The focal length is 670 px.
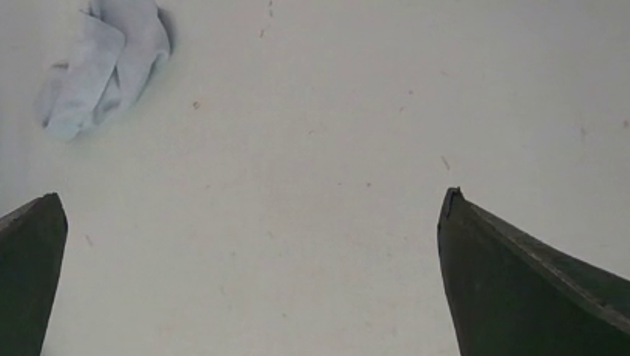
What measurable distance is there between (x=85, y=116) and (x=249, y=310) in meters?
0.15

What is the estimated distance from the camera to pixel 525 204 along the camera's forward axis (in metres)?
0.30

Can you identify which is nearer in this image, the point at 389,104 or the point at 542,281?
the point at 542,281

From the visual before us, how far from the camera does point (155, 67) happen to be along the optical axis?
0.38 meters

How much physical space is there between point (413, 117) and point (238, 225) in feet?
0.37

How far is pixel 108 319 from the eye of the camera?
40.4 cm

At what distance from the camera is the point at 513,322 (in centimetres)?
11.2

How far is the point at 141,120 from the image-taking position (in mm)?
391

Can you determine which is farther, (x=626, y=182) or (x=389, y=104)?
(x=389, y=104)

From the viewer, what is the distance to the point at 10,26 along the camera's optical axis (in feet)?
1.44

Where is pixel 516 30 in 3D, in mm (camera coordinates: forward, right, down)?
(299, 88, -66)

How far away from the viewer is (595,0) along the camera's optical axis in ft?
0.94

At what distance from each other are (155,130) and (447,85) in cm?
17.2

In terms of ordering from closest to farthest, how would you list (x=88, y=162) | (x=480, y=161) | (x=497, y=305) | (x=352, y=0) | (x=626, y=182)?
(x=497, y=305), (x=626, y=182), (x=480, y=161), (x=352, y=0), (x=88, y=162)

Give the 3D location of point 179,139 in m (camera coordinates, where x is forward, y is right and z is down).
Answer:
(0.378, -0.078, -0.022)

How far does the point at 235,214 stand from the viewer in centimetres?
36.4

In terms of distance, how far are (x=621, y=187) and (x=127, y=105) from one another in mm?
265

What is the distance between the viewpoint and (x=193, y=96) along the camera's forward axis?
0.37m

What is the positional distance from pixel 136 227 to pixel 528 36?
24.1 cm

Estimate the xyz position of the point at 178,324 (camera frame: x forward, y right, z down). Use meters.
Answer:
(0.382, -0.079, 0.084)

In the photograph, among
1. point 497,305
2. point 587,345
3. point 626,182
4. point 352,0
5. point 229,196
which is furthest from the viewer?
point 229,196

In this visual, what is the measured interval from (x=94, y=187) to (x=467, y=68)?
0.773 ft
